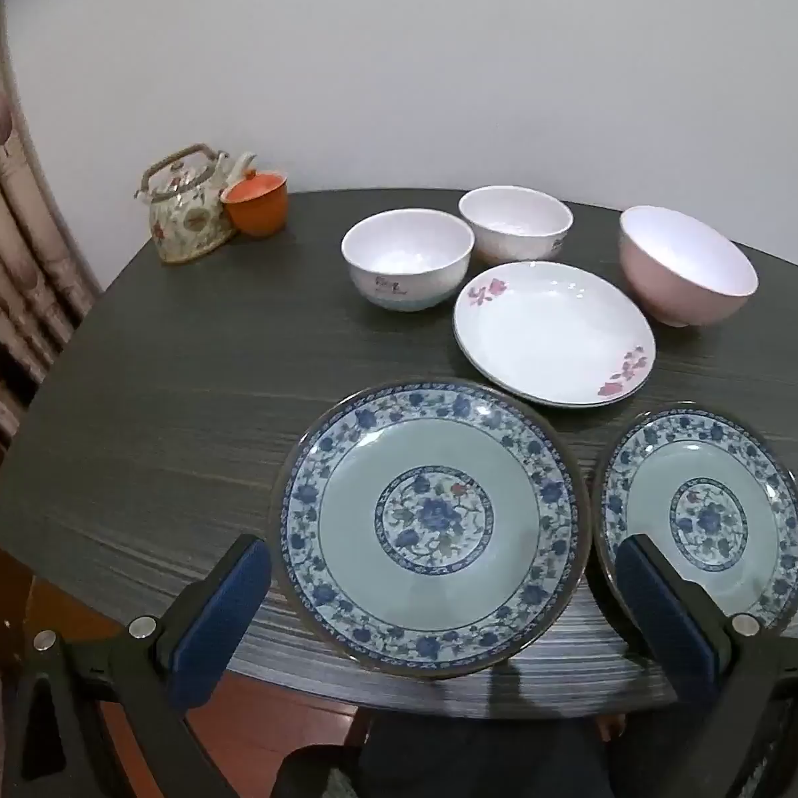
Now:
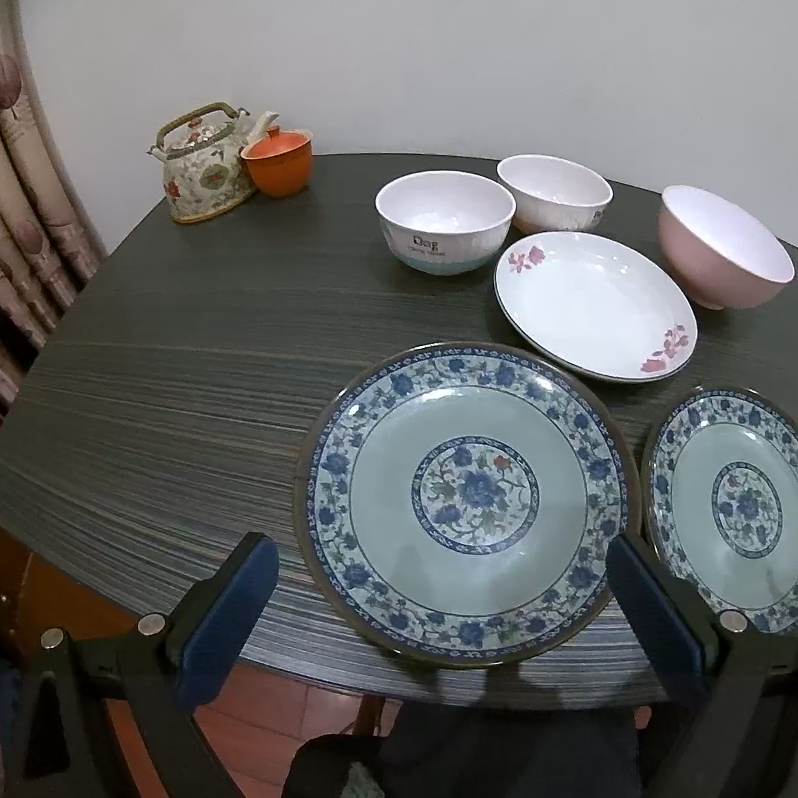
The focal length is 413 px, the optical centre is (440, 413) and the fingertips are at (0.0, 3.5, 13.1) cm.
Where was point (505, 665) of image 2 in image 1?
[458, 675]
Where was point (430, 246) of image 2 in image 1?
[392, 286]
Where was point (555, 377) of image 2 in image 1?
[510, 406]
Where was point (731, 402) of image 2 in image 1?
[690, 419]
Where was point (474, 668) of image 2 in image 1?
[432, 678]
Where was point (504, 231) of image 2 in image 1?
[464, 266]
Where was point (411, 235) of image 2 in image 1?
[373, 277]
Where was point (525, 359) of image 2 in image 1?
[480, 390]
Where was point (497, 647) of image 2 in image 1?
[451, 659]
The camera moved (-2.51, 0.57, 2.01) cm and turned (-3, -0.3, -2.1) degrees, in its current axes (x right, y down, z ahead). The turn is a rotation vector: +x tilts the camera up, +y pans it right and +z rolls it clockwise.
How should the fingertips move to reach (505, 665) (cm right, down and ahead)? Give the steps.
Same point in image 1: (458, 675)
Lens distortion: too large to triangulate
Estimated depth ~ 16.9 cm
Right of the camera ~ 3.1 cm
Down from the camera ~ 12.0 cm
Offset = (right, down, depth) - fingertips = (3.1, 12.0, 16.9) - (0.0, 3.5, 13.1) = (3.1, 8.5, 3.8) cm
Would the fingertips close on that exact spot? no
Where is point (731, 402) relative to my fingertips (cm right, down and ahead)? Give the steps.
Same point in image 1: (690, 419)
Lens distortion: too large to triangulate
Estimated depth ~ 25.5 cm
Right of the camera ~ 22.0 cm
Down from the camera ~ -0.9 cm
Offset = (right, down, depth) - fingertips = (22.0, -0.9, 25.5) - (0.0, 3.5, 13.1) = (22.0, -4.4, 12.4) cm
Would the fingertips close on that exact spot? no
